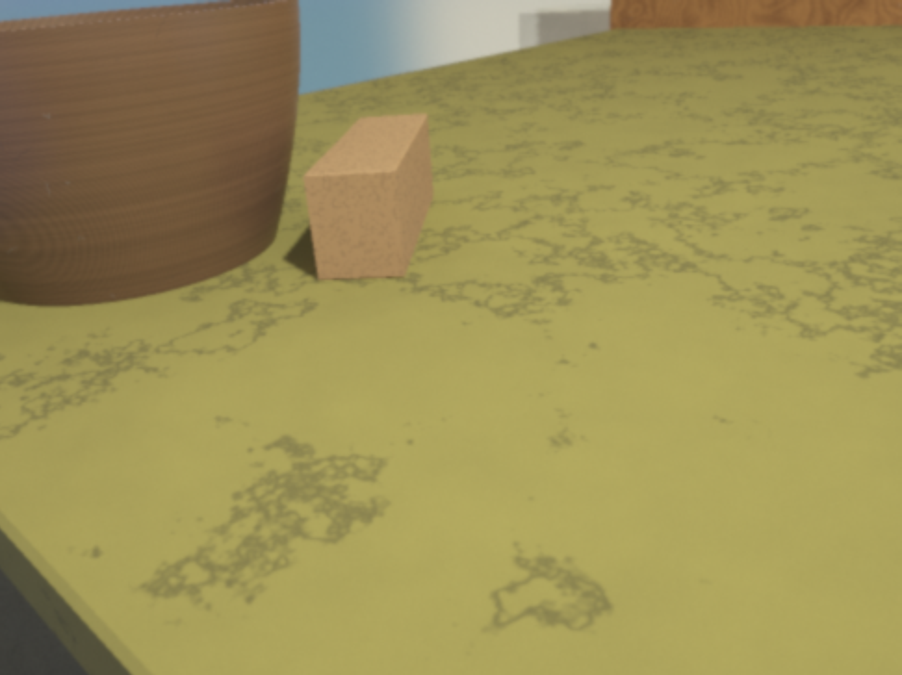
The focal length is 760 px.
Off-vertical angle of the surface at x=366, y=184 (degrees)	0°
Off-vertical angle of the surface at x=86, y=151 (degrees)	13°
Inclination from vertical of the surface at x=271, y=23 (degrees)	5°
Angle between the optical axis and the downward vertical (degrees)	64°
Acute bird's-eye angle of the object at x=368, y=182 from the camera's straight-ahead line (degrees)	6°
